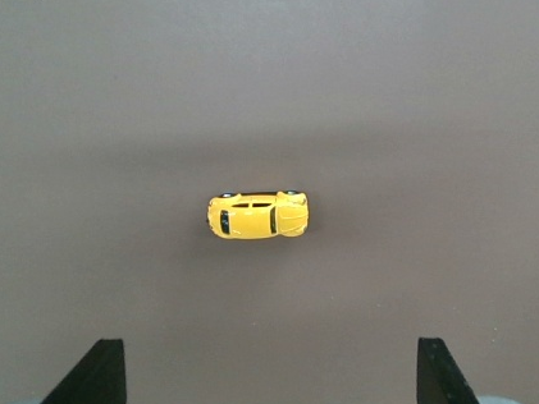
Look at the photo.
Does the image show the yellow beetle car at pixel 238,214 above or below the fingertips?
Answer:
above
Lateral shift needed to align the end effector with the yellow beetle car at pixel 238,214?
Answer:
5.6 cm left
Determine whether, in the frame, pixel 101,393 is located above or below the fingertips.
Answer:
below
